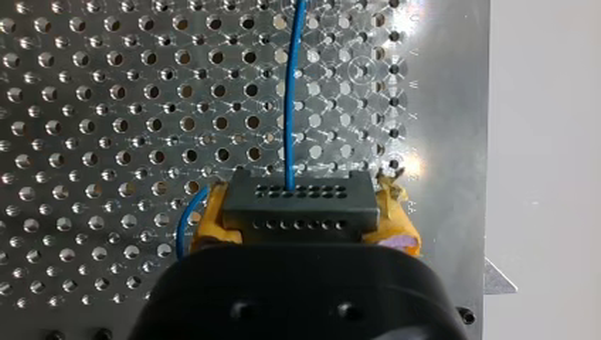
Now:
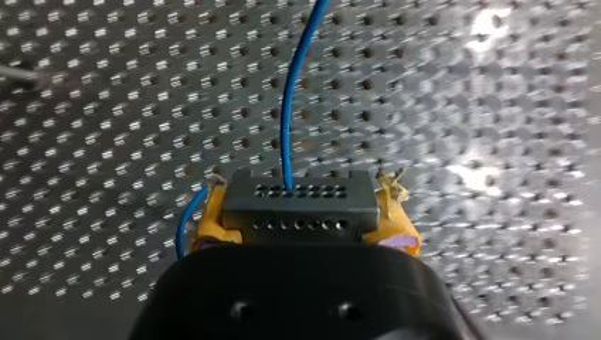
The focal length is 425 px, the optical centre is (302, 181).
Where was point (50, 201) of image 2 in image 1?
out of view
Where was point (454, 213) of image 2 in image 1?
hidden
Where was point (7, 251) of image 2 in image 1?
out of view
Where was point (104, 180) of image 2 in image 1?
out of view
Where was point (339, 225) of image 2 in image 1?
moved
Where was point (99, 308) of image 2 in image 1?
out of view
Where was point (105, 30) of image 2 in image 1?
out of view
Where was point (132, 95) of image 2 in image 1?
out of view
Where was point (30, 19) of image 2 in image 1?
out of view
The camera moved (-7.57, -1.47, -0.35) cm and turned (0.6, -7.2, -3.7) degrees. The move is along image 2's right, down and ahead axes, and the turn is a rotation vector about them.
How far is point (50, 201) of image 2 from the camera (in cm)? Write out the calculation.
In image 1: out of view, so can't triangulate
Depth by eye ~ 30.9 cm
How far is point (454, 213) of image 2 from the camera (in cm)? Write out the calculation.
In image 1: hidden, so can't triangulate
Depth by eye ~ 29.1 cm
